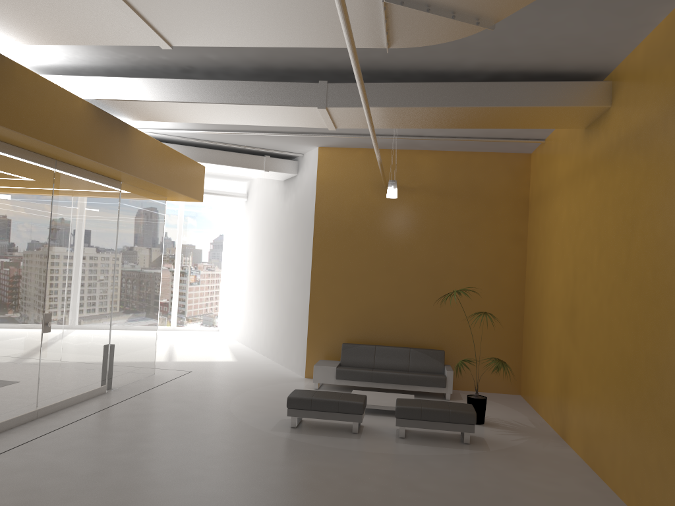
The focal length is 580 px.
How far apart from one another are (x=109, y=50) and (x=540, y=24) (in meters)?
4.79

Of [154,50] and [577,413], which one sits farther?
[577,413]

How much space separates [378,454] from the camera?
667 cm

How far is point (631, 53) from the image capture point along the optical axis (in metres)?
6.04

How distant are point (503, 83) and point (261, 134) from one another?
16.2 feet

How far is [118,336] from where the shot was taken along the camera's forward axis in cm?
932

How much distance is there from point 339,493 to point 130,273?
574cm

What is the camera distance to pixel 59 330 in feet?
25.4

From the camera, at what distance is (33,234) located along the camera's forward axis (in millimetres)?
7101

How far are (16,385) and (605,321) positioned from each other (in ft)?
22.4

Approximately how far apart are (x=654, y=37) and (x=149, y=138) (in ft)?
22.3

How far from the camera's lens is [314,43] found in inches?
208

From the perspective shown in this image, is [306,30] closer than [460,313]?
Yes

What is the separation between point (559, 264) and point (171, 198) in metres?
6.98

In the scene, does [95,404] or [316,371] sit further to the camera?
[316,371]

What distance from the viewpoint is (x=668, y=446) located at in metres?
4.75

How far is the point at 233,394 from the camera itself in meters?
9.40

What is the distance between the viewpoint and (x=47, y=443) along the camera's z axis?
6.39 metres

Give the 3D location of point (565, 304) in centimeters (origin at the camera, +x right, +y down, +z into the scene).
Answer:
(314, 71, 806)

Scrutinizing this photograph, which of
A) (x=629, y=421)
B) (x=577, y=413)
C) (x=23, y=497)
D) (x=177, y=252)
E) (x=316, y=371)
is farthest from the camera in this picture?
(x=177, y=252)

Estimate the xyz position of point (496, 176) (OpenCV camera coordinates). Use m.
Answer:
(3.00, -1.43, 11.00)

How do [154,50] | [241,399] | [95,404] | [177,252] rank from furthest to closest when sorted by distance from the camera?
[177,252] → [241,399] → [95,404] → [154,50]

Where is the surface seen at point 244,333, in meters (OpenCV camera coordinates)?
(-2.51, 2.16, 15.73)
